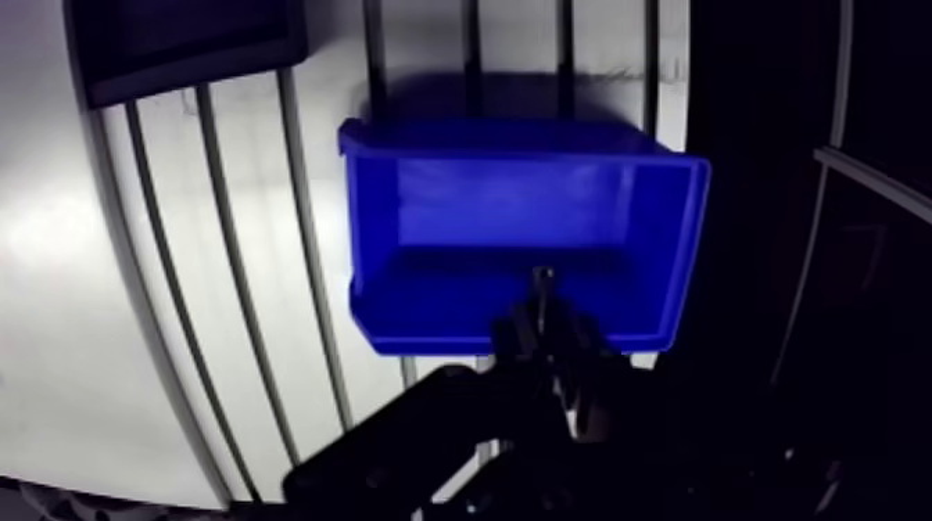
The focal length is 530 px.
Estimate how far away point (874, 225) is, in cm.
132.5
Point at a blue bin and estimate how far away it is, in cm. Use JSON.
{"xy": [490, 197], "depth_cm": 29.6}
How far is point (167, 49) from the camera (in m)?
0.246
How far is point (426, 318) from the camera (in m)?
0.271
